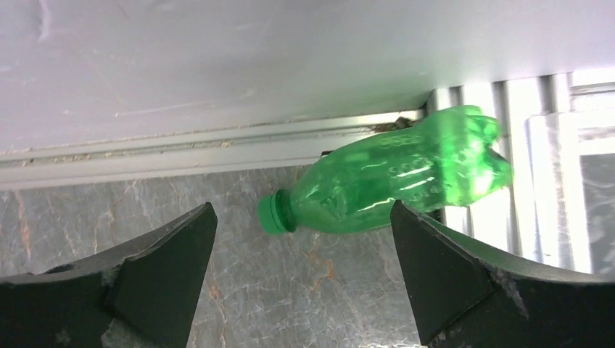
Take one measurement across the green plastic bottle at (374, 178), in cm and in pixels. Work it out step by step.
Real size ≈ 15.5 cm
Edge pixels: (258, 211), (490, 147)
Size in the image = √((490 − 258)² + (211 − 147)²) = 241 px
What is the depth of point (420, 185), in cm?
18.0
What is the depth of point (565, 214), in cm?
21.0
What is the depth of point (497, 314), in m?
0.07
